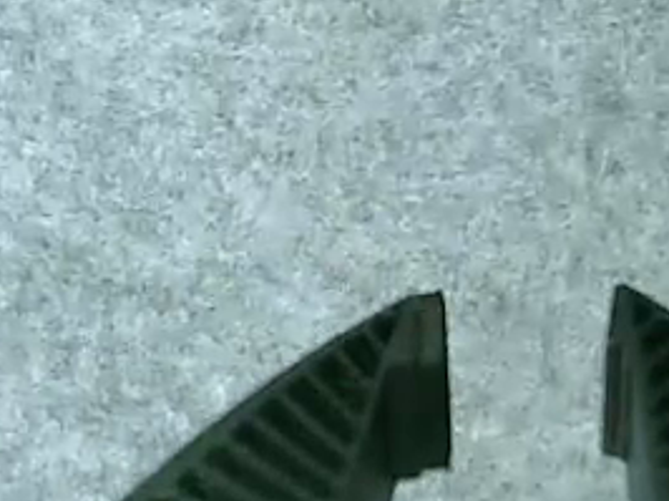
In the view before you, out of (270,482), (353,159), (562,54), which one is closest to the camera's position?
(270,482)

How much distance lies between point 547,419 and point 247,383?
0.062 metres

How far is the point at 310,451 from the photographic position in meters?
0.109

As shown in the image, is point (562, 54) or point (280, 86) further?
point (280, 86)

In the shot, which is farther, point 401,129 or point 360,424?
point 401,129

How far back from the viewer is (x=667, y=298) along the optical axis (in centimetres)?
20.2

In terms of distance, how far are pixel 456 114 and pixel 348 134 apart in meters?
0.022

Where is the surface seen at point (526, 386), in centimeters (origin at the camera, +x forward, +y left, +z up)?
(21.7, -3.6, -2.6)

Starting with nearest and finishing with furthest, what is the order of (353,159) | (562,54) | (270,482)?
(270,482), (562,54), (353,159)

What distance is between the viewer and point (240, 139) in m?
0.229

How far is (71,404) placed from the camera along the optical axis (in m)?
0.258

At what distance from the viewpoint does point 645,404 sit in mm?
112

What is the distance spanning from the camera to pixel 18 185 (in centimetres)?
25.2

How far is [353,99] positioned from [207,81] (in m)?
0.031

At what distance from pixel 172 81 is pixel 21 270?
55 millimetres

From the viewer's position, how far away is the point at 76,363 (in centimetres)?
25.6

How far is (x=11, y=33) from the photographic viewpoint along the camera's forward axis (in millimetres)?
244

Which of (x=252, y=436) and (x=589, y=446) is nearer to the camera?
(x=252, y=436)

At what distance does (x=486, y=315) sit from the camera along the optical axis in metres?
0.216

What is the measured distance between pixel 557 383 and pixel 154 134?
0.309 feet

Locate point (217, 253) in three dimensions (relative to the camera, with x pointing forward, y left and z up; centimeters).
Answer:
(23.6, 2.3, 0.0)

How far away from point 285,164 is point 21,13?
6.5 centimetres

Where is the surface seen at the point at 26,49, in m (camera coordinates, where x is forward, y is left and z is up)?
(0.244, 0.063, 0.042)
